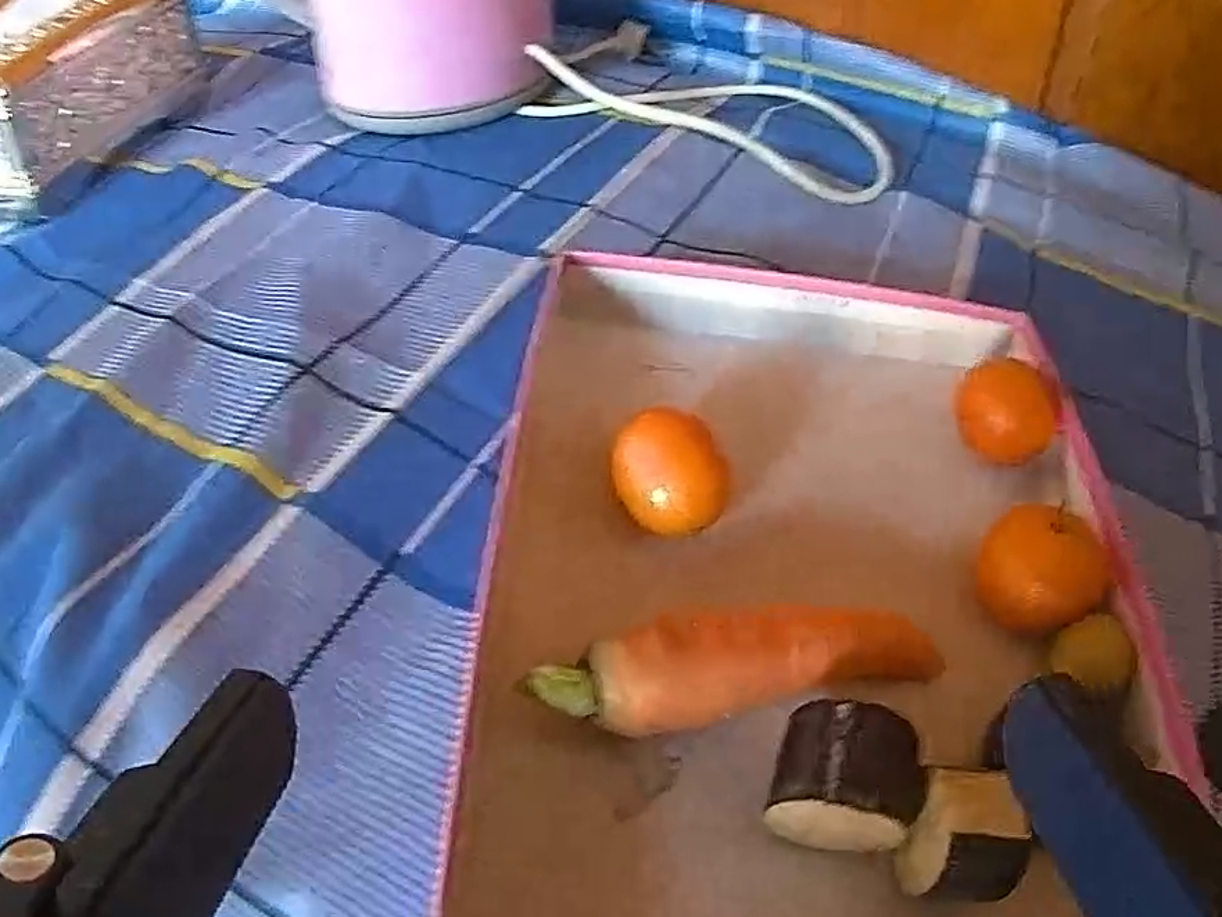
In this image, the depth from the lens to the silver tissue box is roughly 13.8 in.
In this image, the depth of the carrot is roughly 7.7 in.
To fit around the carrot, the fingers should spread 1.0 in.
